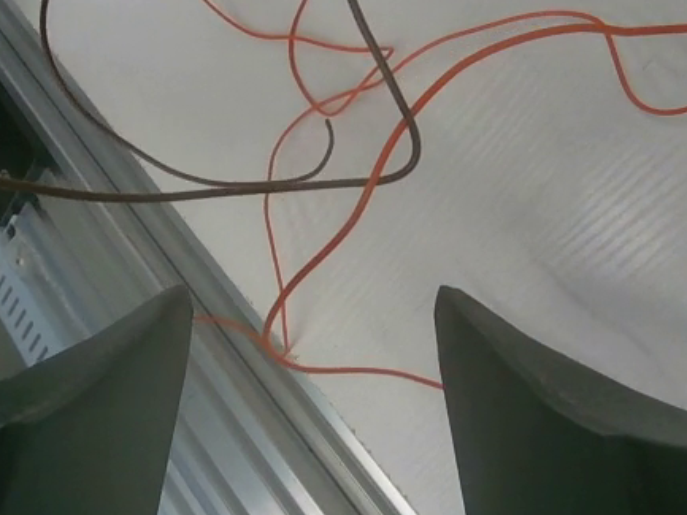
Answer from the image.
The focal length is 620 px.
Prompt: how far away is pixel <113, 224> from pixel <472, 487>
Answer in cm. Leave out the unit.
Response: 30.1

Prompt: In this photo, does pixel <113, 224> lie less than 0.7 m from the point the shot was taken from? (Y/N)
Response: Y.

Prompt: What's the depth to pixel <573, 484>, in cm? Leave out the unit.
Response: 7.4

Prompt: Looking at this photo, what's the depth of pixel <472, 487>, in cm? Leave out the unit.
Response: 12.1

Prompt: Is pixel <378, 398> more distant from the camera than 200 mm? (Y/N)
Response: Y.

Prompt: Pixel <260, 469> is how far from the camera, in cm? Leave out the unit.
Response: 31.5

